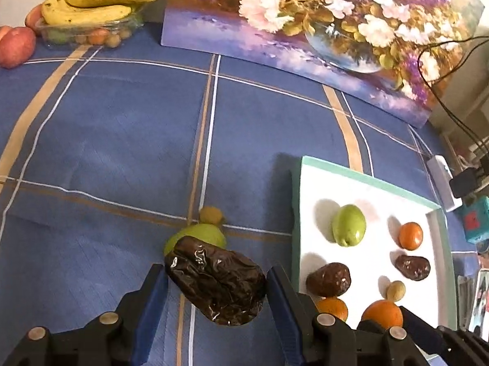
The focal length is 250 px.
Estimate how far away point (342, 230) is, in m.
0.23
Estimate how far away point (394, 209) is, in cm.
29.7
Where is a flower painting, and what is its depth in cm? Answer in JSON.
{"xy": [325, 9], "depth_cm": 28.4}
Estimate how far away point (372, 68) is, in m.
0.35
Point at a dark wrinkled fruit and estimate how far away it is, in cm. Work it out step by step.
Position in the image: (216, 290)
Opposite edges: (178, 241), (257, 315)
Apparent size = sqrt((257 - 178)^2 + (315 - 241)^2) = 108 px
True size ≈ 5.2 cm
Depth = focal length * true size / apparent size = 250 * 5.2 / 108 = 12.0 cm
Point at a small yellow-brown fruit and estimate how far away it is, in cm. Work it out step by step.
Position in the image: (211, 214)
Opposite edges: (198, 213), (224, 218)
Apparent size = sqrt((224 - 198)^2 + (218 - 213)^2) = 26 px
True size ≈ 2.3 cm
Depth = focal length * true size / apparent size = 250 * 2.3 / 26 = 22.1 cm
